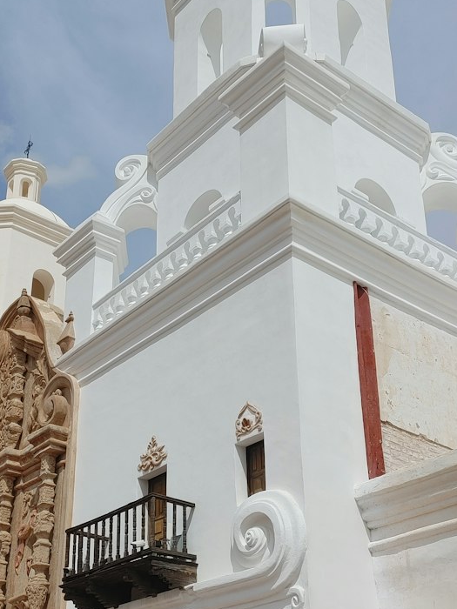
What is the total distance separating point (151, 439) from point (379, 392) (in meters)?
2.89

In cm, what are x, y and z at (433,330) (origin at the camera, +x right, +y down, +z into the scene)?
(253, 33, 1184)

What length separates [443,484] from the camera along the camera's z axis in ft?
29.1

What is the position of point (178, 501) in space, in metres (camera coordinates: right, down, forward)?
(-0.55, 2.14, 10.06)

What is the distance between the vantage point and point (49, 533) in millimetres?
12734

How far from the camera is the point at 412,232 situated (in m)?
12.1

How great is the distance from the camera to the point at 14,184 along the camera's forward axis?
23.9 meters

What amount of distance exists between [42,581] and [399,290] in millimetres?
6089

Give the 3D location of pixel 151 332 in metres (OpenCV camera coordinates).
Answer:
(-1.00, 0.37, 12.21)

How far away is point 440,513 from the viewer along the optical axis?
8941 millimetres

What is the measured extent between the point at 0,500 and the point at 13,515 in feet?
1.17

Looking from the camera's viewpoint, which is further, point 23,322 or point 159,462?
point 23,322

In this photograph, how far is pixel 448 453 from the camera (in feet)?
29.1

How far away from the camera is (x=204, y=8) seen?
16.9 meters

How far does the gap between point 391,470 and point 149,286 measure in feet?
14.1

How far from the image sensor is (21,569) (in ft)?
42.9

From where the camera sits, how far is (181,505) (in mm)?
10340

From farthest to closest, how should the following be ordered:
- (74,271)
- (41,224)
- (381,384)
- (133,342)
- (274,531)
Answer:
(41,224) > (74,271) > (133,342) > (381,384) > (274,531)

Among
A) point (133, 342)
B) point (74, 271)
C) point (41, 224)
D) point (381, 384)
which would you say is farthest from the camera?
point (41, 224)

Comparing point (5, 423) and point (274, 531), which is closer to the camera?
point (274, 531)

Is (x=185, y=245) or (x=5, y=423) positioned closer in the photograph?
(x=185, y=245)

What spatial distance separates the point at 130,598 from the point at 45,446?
11.1 ft

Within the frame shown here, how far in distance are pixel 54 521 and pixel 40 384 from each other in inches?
97.1
